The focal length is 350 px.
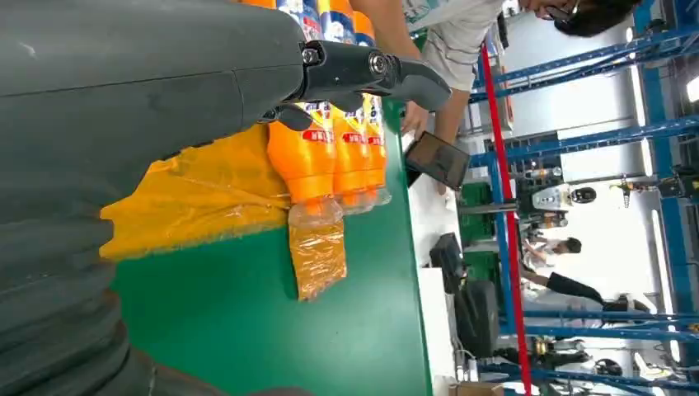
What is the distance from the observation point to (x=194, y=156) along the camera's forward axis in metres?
0.313

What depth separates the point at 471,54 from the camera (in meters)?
0.902

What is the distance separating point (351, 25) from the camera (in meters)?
0.466

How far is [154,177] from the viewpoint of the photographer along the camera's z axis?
280mm

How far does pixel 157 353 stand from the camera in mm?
268
